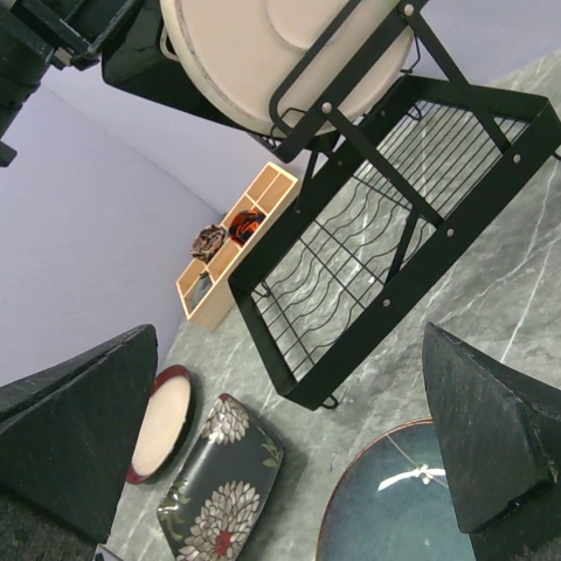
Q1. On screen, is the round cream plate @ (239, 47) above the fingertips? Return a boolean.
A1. true

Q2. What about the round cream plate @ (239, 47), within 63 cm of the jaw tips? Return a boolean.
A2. true

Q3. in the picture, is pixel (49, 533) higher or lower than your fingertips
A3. lower

